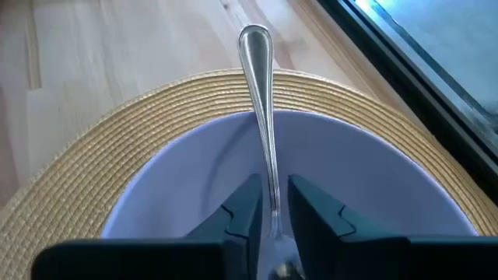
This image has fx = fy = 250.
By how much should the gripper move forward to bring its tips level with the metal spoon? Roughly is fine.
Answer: approx. 27 millimeters
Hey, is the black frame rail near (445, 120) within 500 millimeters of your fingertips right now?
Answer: yes
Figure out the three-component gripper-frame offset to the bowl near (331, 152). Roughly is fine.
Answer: right by 31 millimeters, up by 4 millimeters, forward by 26 millimeters
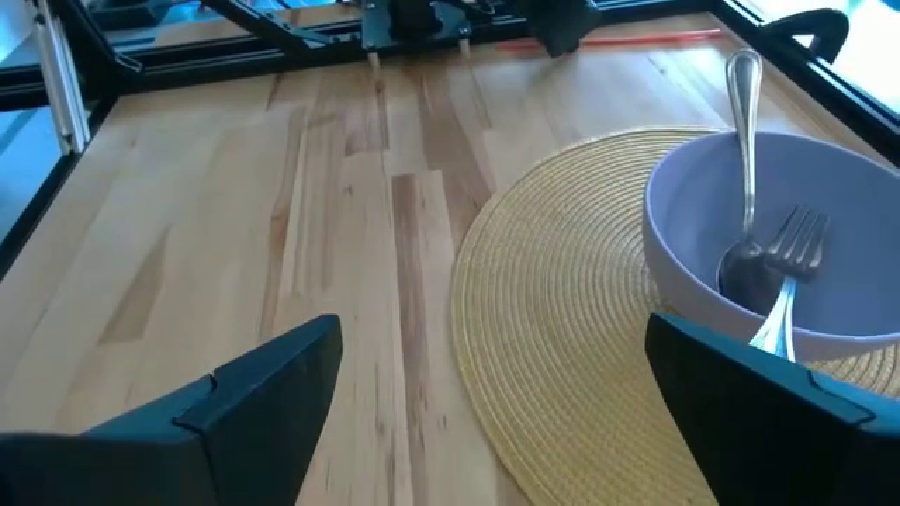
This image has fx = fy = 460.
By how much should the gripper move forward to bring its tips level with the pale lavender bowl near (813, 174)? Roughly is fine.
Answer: approx. 180 millimeters
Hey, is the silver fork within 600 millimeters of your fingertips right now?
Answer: yes
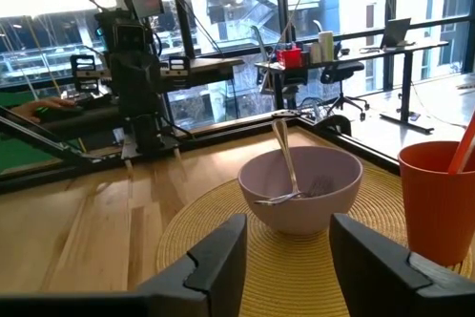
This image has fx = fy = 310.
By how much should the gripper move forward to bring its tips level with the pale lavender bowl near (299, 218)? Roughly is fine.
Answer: approx. 178 millimeters
